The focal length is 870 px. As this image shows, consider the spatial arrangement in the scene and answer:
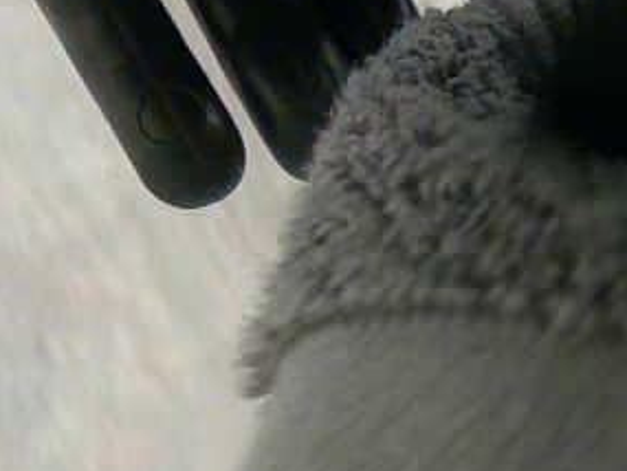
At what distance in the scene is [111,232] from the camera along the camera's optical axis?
2.077 feet

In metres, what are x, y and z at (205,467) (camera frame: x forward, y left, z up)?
(0.654, 0.077, -0.169)

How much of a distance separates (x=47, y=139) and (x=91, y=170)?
0.036 m

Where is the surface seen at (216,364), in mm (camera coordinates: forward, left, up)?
(655, 69, -94)

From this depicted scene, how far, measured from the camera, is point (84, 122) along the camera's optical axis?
626 millimetres

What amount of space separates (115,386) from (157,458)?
6.1 centimetres

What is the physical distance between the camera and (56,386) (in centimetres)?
62.5

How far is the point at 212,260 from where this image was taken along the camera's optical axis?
25.72 inches

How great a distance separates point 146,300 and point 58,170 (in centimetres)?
11.0

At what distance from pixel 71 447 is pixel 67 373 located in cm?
5.2

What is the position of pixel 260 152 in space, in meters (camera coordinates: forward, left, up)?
(0.662, 0.039, 0.063)

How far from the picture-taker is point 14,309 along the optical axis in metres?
0.616

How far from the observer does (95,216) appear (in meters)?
0.630

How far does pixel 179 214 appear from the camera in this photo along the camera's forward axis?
0.645m

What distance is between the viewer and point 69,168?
2.048 ft

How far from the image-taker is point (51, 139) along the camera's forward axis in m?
0.621
